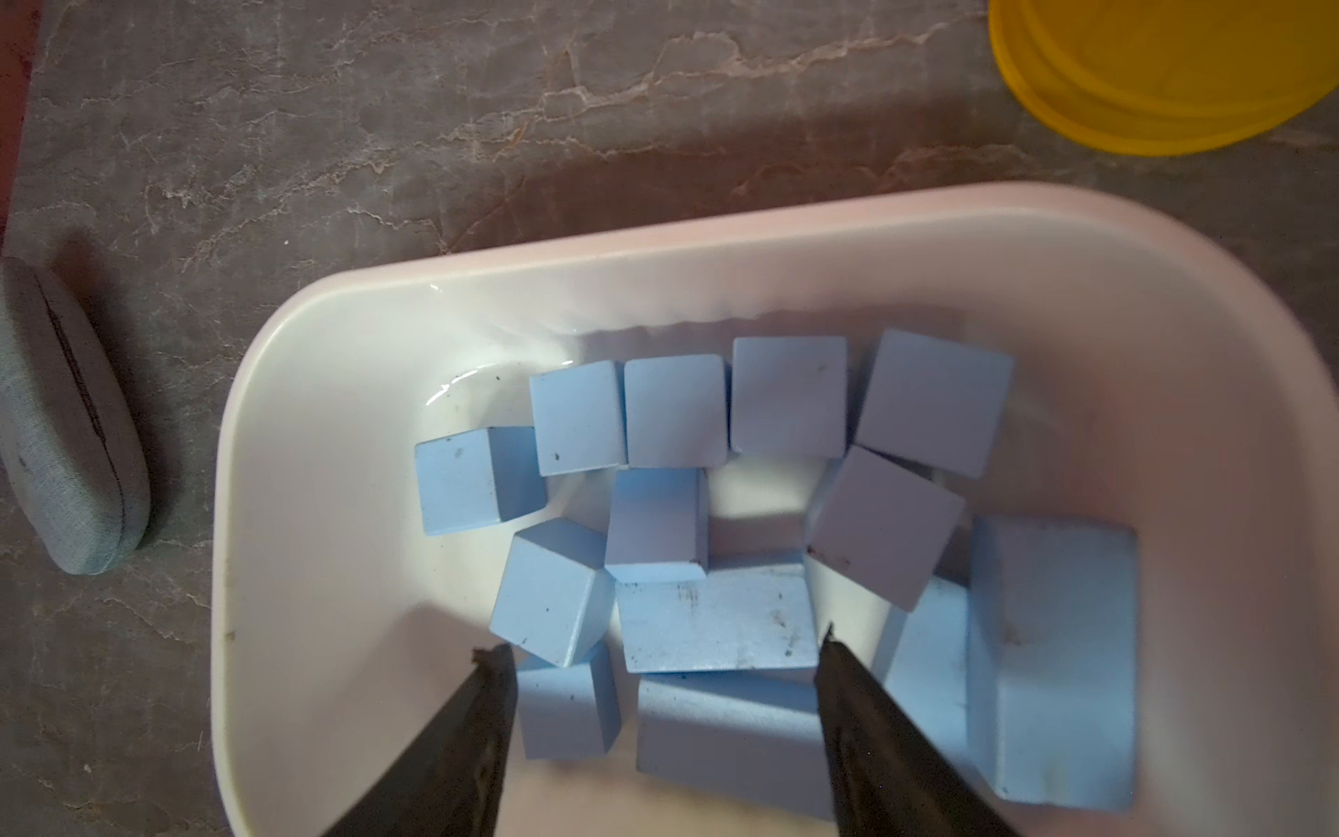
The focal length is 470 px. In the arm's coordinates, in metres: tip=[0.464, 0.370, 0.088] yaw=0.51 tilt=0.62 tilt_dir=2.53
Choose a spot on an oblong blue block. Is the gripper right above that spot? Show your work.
Oblong blue block: at (717, 617)
Where the gripper would land: (713, 602)
Error right in the image ≈ 0.001 m
Error up in the image ≈ -0.004 m
Image right, in the arm's axes = (cos(yaw), sin(yaw)) = (cos(0.51), sin(0.51)) = (0.873, 0.488)
Image up, in the arm's axes = (-sin(yaw), cos(yaw)) = (-0.488, 0.873)
Move = error right × image right + error up × image up = 0.001 × (0.873, 0.488) + (-0.004) × (-0.488, 0.873) = (0.003, -0.003) m
New position = tip + move = (0.464, 0.370) + (0.003, -0.003) = (0.467, 0.367) m
Length of the move = √(0.003² + (-0.003)²) = 0.004 m
Lined up (within 0.02 m)? 0.004 < 0.02, so yes
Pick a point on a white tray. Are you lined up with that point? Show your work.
White tray: at (653, 254)
Where the gripper would land: (713, 602)
Error right in the image ≈ -0.003 m
Error up in the image ≈ 0.083 m
Image right, in the arm's axes = (cos(yaw), sin(yaw)) = (cos(0.51), sin(0.51)) = (0.873, 0.488)
Image up, in the arm's axes = (-sin(yaw), cos(yaw)) = (-0.488, 0.873)
Move = error right × image right + error up × image up = -0.003 × (0.873, 0.488) + 0.083 × (-0.488, 0.873) = (-0.043, 0.071) m
New position = tip + move = (0.464, 0.370) + (-0.043, 0.071) = (0.421, 0.441) m
Length of the move = √((-0.043)² + 0.071²) = 0.083 m
Lined up (within 0.02 m)? 0.083 ≥ 0.02, so no
